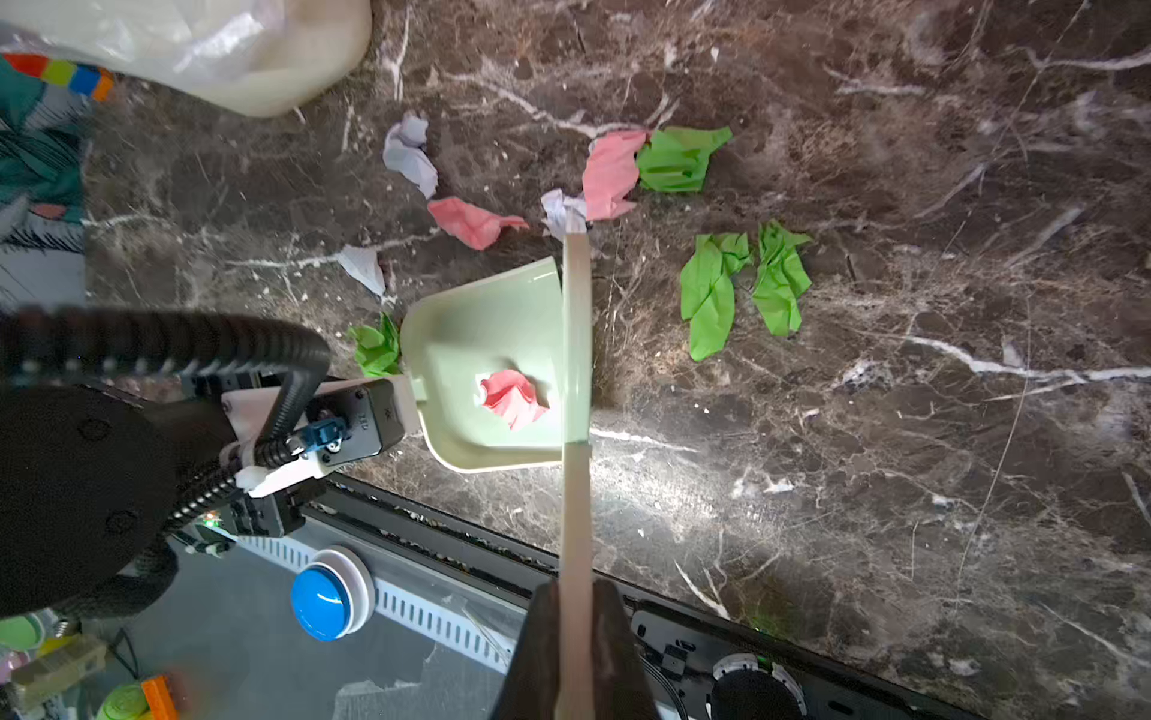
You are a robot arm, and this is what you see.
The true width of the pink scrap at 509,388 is 3.7 centimeters.
